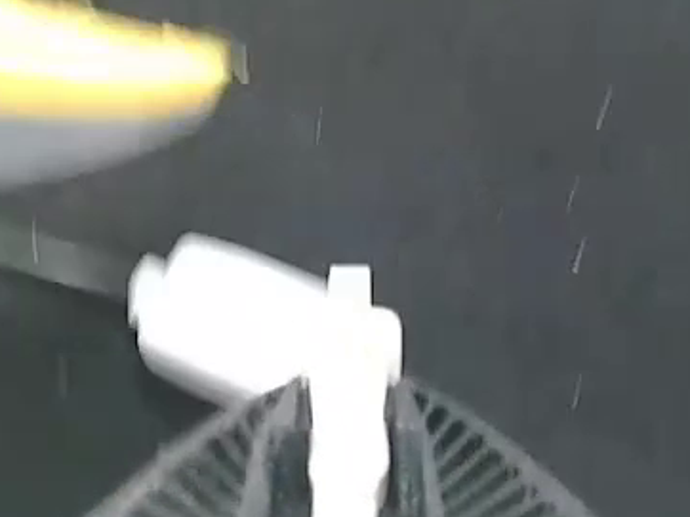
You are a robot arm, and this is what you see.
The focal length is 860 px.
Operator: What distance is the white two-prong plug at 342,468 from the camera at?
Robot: Close to 4.4 inches.
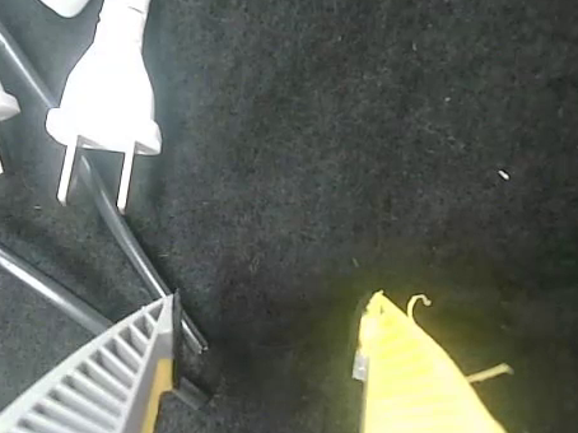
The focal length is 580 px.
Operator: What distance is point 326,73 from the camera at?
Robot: Close to 5.1 inches.
